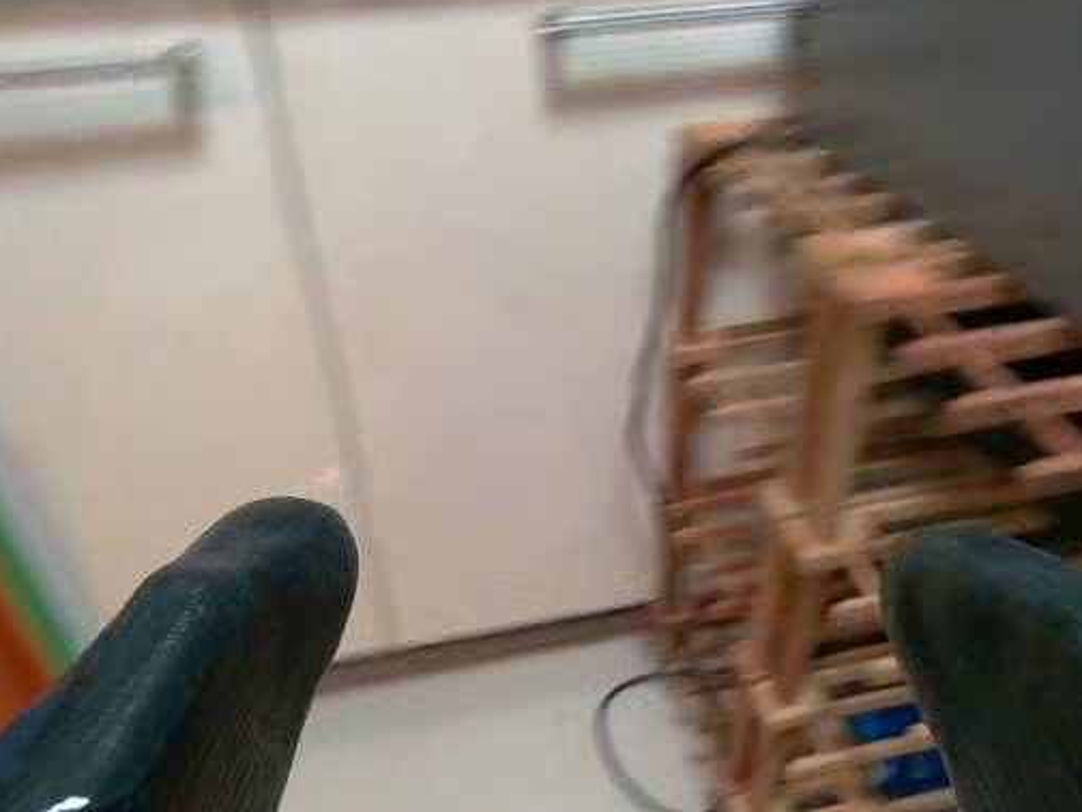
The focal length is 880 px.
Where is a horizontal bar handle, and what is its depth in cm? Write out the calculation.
Location: (720, 11)
Opposite edges: (537, 26), (817, 5)
Size in pixels = sqrt((817 - 537)^2 + (26 - 5)^2) = 281 px
Physical size ≈ 20.0 cm
Distance = focal length * physical size / size in pixels = 880 * 20.0 / 281 = 62.6 cm
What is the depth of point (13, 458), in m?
0.73
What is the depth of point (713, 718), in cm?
94.6
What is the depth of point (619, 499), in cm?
90.5
